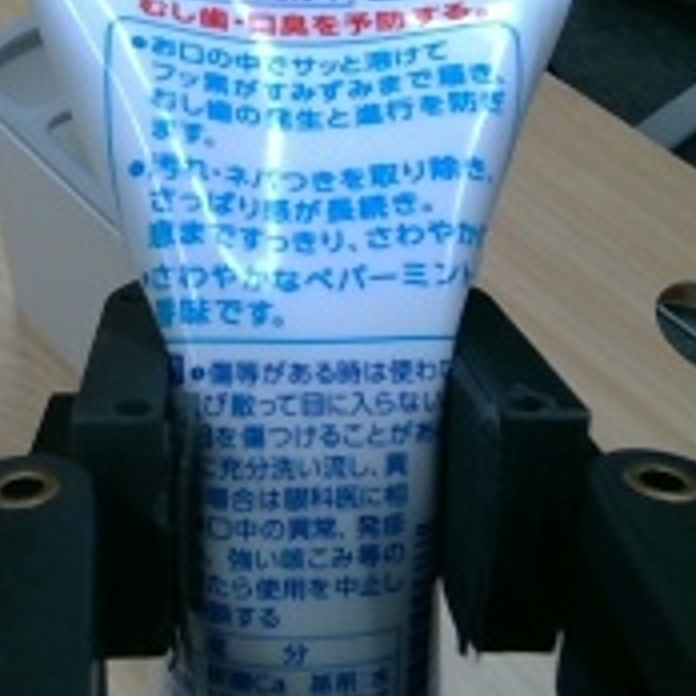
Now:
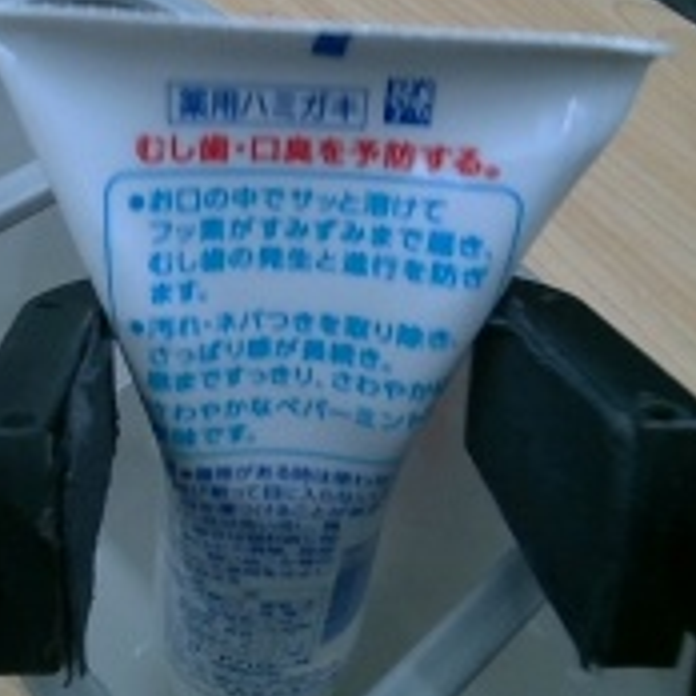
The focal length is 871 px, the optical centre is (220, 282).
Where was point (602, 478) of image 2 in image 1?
on the gripper
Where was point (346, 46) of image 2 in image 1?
moved
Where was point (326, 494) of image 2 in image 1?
moved
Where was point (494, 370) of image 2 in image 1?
on the gripper
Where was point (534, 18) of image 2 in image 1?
hidden
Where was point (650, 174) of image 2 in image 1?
hidden
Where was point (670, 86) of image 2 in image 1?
hidden
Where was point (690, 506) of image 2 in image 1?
on the gripper
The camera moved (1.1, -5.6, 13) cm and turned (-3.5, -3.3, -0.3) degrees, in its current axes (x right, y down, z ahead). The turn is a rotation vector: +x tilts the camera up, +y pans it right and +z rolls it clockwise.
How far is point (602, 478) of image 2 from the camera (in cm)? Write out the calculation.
In image 1: it moves with the camera, so can't triangulate
Depth ≈ 7.2 cm
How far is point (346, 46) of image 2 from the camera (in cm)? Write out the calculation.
In image 1: it moved, so can't triangulate
Depth ≈ 7.3 cm
